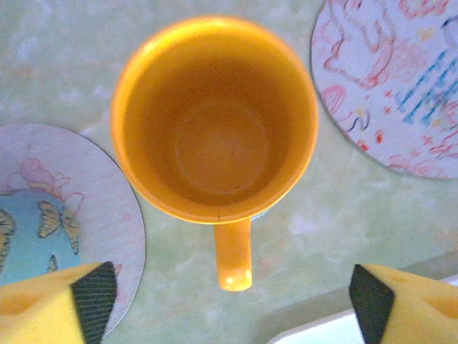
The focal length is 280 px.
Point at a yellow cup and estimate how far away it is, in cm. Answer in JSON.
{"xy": [215, 114], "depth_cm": 20.5}
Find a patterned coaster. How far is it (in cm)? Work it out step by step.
Position in the image: (53, 160)
Opposite edges: (18, 124), (137, 285)
Span in the image = sqrt((137 - 18)^2 + (285 - 124)^2) = 200 px
Physical span ≈ 15.2 cm
Depth = focal length * physical span / span in the image = 280 * 15.2 / 200 = 21.3 cm
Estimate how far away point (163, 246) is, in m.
0.210
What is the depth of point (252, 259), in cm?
20.9
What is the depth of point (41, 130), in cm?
21.2
